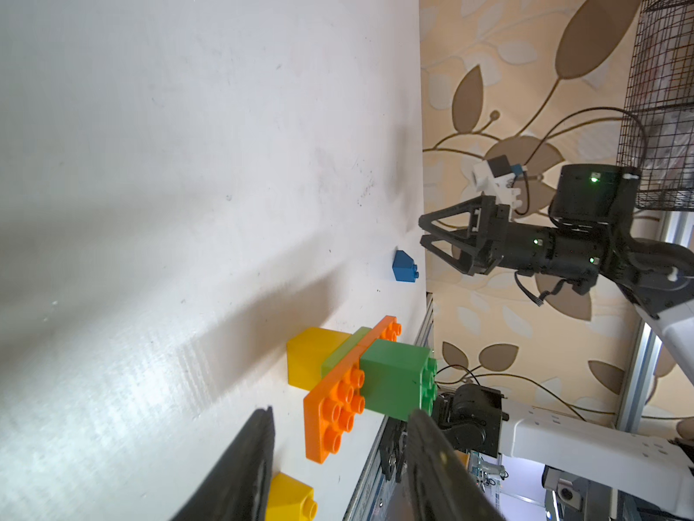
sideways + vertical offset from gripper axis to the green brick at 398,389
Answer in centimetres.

right by 3.3 cm and down by 5.0 cm

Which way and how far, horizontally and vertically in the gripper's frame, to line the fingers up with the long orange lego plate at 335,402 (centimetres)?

left by 0.3 cm and down by 3.7 cm

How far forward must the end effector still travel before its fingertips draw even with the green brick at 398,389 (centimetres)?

5.6 cm

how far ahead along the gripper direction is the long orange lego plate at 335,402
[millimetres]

37 mm

